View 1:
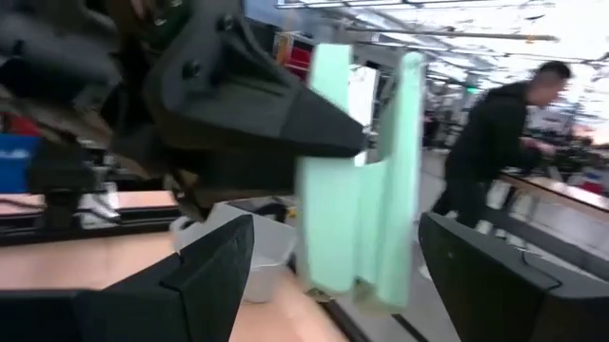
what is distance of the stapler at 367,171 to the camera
12.0 centimetres

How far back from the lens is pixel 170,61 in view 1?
9.5 centimetres

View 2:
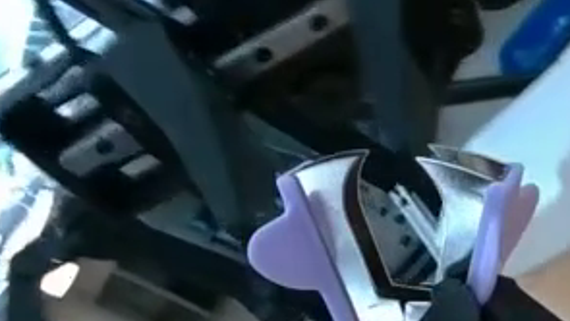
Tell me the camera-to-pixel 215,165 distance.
15.8 centimetres

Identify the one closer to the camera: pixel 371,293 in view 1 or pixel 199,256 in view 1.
Pixel 199,256 in view 1

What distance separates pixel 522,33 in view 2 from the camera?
247.9 centimetres

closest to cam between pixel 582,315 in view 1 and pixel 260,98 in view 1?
Pixel 582,315 in view 1

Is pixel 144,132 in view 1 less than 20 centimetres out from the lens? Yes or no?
Yes

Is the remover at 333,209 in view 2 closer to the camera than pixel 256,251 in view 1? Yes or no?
Yes

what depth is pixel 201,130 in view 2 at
16.9 centimetres

